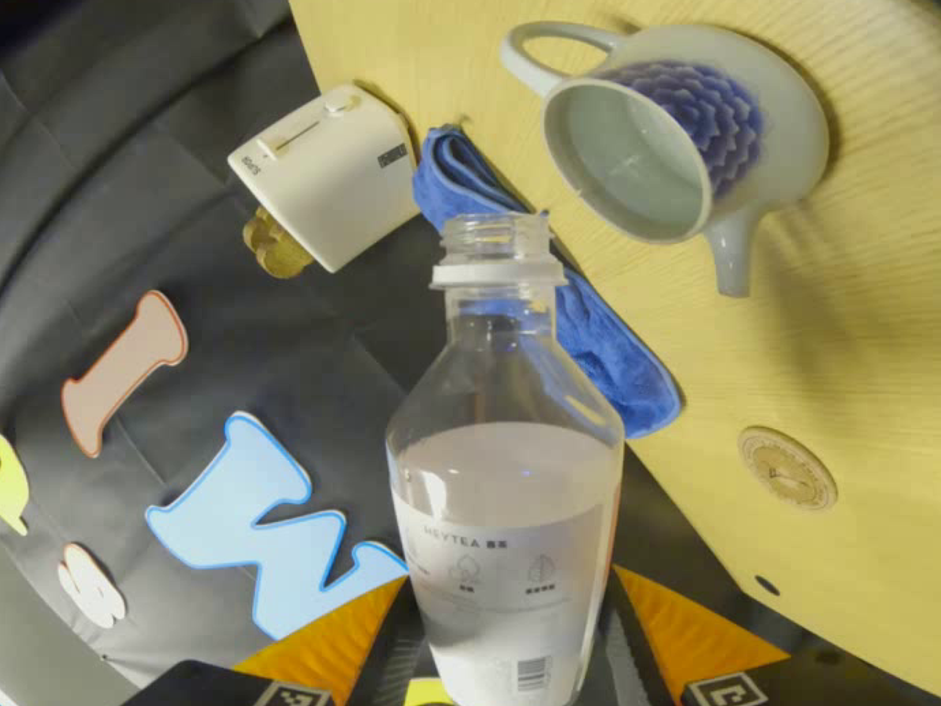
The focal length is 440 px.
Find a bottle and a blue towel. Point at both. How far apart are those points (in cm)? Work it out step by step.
Bottle: at (505, 434), depth ≈ 9.6 cm
Blue towel: at (457, 188), depth ≈ 30.2 cm
Gap across the image ≈ 19.3 cm
Depth gap = 30.2 - 9.6 = 20.6 cm
Straight-line distance = √(gap across the image² + depth gap²) = √(19.3² + 20.6²) = 28.2 cm
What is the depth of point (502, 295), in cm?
10.2
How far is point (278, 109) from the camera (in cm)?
49.6
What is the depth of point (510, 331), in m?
0.104
